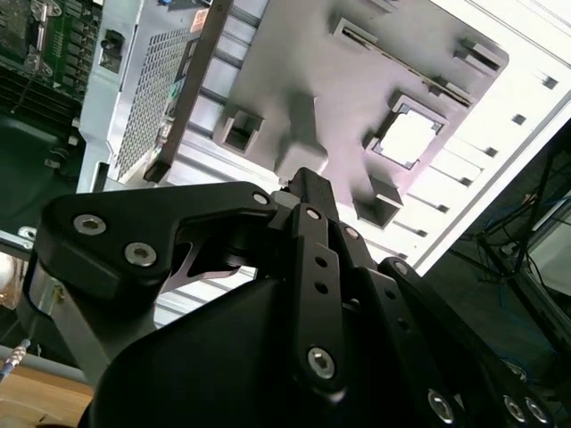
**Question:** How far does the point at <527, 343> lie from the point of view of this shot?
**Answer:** 1.755 m.

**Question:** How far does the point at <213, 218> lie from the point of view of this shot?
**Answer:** 0.099 m.

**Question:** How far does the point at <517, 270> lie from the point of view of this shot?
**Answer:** 1.087 m.

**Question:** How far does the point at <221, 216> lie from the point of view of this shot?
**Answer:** 0.101 m.

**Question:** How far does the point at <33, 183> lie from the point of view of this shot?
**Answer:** 0.299 m.

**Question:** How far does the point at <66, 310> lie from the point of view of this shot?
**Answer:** 0.073 m.

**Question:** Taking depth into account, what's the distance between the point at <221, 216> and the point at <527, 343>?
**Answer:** 2.171 m.

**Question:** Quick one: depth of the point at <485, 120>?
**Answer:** 0.356 m.

